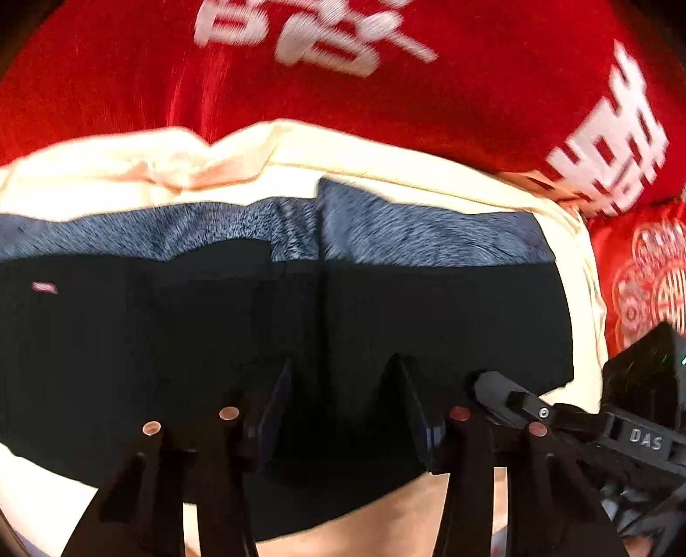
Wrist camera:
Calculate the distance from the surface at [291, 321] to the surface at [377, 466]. About 95 mm
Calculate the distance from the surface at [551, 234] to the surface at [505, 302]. About 224 mm
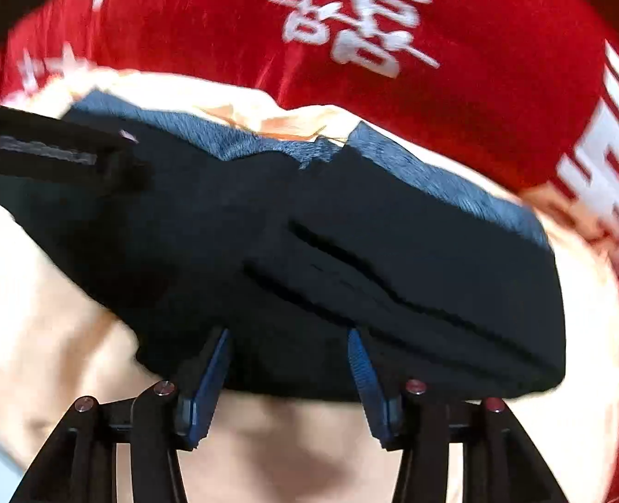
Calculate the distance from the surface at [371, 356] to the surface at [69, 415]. About 101 mm
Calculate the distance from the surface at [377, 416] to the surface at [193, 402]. About 54 mm
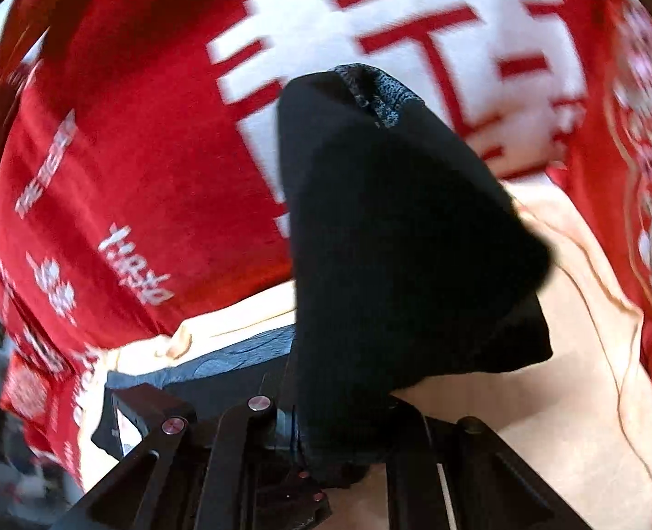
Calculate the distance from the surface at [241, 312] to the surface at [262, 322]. About 45 mm
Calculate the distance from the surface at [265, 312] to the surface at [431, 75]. About 310 mm
